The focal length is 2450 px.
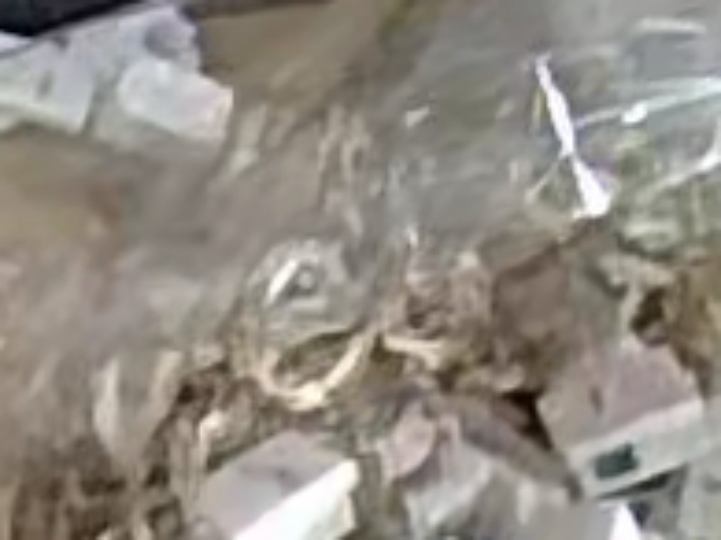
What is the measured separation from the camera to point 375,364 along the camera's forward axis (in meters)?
0.434

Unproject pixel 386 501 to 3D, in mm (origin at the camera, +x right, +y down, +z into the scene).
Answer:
(4, 39, 416)

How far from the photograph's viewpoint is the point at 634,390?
0.441 metres

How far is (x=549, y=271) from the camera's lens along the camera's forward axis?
464mm

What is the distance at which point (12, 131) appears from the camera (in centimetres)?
50.5

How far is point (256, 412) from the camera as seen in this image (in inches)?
16.61

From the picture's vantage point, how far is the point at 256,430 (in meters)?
0.423

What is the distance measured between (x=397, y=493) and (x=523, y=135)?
0.238 feet

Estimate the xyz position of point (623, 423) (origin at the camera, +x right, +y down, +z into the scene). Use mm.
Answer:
(46, 27, 437)

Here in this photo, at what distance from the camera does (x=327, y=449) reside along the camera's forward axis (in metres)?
0.413

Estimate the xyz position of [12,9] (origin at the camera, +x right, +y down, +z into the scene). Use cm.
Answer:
(-7.3, -5.5, 51.0)

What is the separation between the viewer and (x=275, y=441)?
0.415m

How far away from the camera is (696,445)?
0.437 metres
